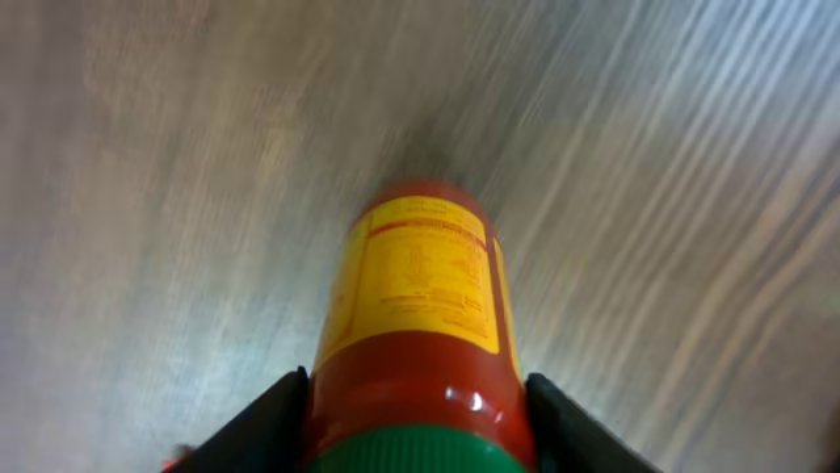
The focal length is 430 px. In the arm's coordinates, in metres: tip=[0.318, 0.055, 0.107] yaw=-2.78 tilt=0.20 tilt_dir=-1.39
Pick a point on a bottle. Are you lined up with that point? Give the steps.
Bottle: pixel (420, 302)
Spot straight below the gripper: (408, 250)
Offset right in the picture ≈ 0.001 m
Offset up in the picture ≈ 0.023 m (as if seen from straight overhead; perspective puts the point's pixel below the landing spot)
Picture right, in the arm's axes = (cos(yaw), sin(yaw)) = (cos(-2.78), sin(-2.78)) = (-0.935, -0.354)
Picture up, in the arm's axes = (-sin(yaw), cos(yaw)) = (0.354, -0.935)
Move = offset right × picture right + offset up × picture up = 0.001 × (-0.935, -0.354) + 0.023 × (0.354, -0.935) = (0.007, -0.022) m
Target = tip + move = (0.318, 0.055) + (0.007, -0.022) = (0.325, 0.033) m
Distance to move = √(0.007² + (-0.022)²) = 0.023 m
Lined up (within 0.02 m)? 0.023 ≥ 0.02, so no
